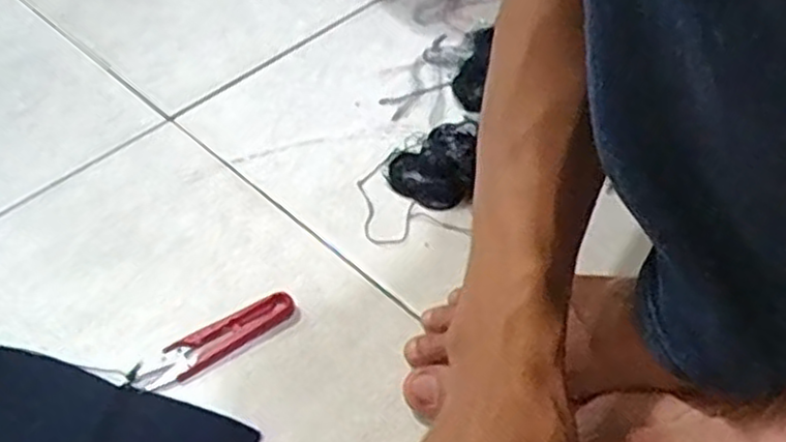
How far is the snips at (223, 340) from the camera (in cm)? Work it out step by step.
Edges: (134, 387), (294, 301)
True span ≈ 11.1 cm
Apparent span = √((294 - 134)² + (387 - 301)²) = 182 px
Focal length ≈ 760 px
Distance from the camera = focal length × true span / apparent span = 760 × 11.1 / 182 = 46.4 cm
